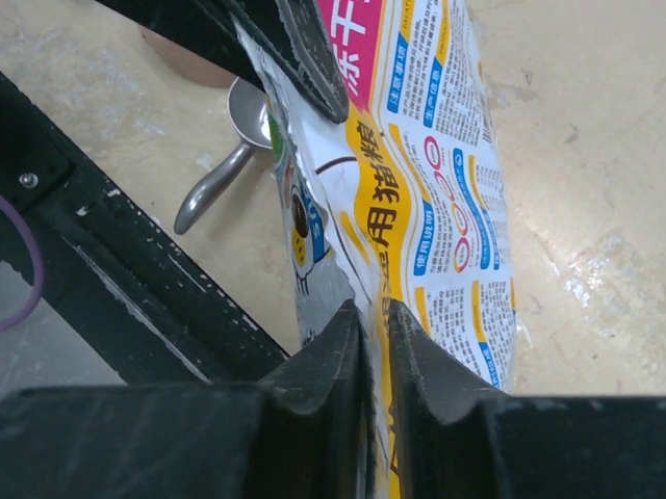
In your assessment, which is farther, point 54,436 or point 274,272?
point 274,272

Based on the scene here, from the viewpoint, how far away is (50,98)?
0.440 m

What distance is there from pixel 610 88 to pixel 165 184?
435 mm

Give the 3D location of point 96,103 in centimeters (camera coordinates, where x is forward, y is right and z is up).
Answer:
(43.8, -21.5, 13.4)

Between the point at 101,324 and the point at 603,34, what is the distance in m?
0.546

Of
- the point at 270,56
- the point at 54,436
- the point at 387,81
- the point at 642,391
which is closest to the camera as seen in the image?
the point at 54,436

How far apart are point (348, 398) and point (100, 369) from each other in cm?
38.7

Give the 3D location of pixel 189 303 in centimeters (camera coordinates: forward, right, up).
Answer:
(41.4, -12.5, -4.8)

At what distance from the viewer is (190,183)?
42.7 centimetres

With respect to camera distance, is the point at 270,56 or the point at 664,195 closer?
the point at 270,56

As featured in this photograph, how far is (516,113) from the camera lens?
420 millimetres

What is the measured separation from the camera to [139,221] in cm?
42.3

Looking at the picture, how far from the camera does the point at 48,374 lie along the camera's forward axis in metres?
0.410

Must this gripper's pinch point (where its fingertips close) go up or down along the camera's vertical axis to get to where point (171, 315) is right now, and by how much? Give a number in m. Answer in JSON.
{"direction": "down", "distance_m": 0.030}

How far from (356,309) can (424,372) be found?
0.049 m

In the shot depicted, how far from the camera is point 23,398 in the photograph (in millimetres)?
36

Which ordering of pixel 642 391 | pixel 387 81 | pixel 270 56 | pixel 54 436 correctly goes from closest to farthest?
pixel 54 436 → pixel 270 56 → pixel 387 81 → pixel 642 391

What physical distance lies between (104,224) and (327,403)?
1.351ft

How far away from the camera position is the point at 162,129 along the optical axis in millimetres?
433

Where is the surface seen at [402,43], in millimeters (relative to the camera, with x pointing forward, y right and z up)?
(196, 31, 90)

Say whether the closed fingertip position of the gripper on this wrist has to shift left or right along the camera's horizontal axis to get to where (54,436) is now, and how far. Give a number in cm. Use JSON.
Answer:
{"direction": "left", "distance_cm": 3.3}

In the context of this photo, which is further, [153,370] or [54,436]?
[153,370]

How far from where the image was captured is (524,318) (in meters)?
0.403

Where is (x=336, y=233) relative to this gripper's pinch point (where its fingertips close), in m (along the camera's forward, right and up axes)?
(-0.006, -0.013, 0.033)

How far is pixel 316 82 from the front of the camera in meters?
0.137

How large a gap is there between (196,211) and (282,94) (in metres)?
0.262

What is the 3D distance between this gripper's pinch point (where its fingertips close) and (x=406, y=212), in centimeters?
5.4
